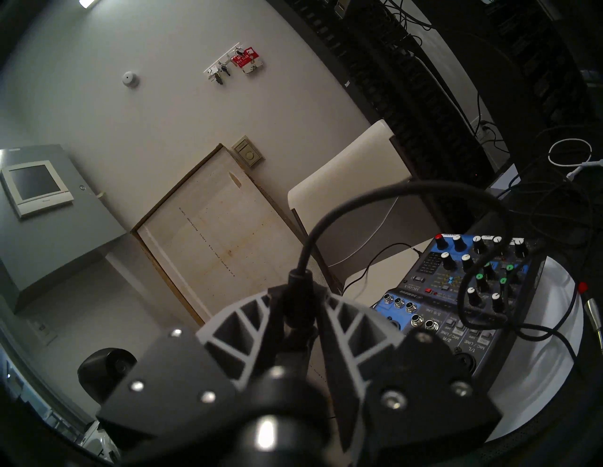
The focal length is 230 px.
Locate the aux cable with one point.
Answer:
[385,192]

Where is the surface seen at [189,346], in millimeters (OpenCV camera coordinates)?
(-36, 39, 70)

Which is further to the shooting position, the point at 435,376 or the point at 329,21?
the point at 329,21

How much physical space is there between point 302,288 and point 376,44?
3.688ft

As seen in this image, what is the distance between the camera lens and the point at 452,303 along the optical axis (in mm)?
215

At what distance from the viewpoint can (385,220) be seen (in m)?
1.204

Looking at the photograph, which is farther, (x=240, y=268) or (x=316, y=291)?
(x=240, y=268)

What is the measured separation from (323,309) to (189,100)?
47.75 inches

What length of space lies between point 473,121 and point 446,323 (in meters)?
1.376

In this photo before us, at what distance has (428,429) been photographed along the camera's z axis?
0.138 ft

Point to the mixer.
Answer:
(470, 293)

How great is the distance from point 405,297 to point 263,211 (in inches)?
31.53

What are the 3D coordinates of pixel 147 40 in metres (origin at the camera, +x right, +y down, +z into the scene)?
(-0.742, -0.927, 0.905)

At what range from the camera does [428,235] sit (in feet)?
4.047

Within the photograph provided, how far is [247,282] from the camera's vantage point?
102.3 cm

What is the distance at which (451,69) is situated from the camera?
3.371ft

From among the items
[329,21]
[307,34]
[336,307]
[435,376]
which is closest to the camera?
[435,376]

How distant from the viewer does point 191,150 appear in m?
1.045

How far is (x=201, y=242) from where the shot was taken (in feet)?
3.371
